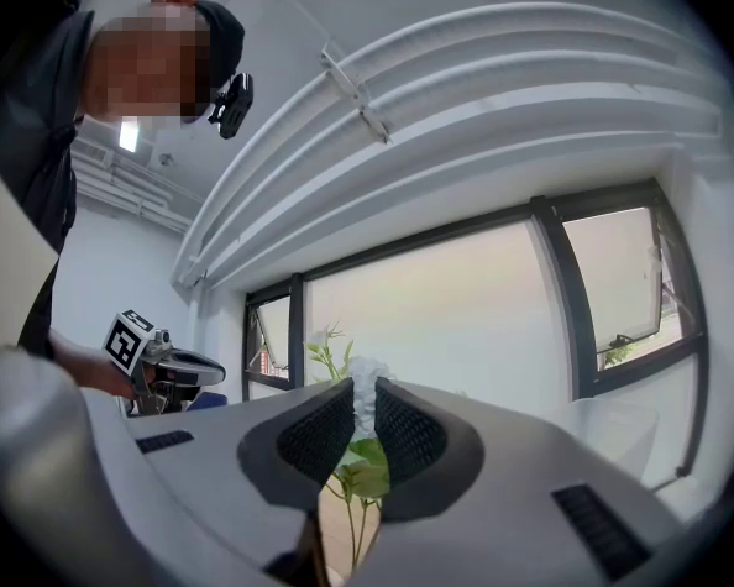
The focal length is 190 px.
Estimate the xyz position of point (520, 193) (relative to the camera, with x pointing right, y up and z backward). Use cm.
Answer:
(67.0, 43.1, -61.3)

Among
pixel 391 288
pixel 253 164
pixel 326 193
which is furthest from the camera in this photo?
pixel 391 288

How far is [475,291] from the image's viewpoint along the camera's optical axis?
80.9cm

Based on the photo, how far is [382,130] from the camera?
0.563 m

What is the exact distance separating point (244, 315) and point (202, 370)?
6.168 ft

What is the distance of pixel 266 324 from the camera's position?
169.1cm

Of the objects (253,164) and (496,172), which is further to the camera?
(253,164)

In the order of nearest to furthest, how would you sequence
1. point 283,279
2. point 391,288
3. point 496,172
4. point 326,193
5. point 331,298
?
point 496,172
point 326,193
point 391,288
point 331,298
point 283,279

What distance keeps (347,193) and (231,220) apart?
0.770 m

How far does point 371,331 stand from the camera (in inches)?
41.77

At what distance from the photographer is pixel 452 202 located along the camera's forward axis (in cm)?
70.5

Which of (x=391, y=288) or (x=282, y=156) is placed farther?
(x=391, y=288)

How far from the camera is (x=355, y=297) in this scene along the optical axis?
1.158 meters

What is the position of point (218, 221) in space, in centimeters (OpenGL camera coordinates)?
(-106.1, 50.2, -107.3)

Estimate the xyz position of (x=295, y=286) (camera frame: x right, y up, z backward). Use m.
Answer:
(-0.542, 0.055, -1.376)

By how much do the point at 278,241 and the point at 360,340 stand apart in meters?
0.853

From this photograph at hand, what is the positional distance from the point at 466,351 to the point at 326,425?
878mm

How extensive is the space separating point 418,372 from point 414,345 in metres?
0.138

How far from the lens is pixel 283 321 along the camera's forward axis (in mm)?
1539

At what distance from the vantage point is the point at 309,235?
1.021 metres

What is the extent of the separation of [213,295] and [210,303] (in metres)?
0.109

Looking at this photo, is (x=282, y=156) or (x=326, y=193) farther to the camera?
(x=326, y=193)

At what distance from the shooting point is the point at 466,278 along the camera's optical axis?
0.839 metres
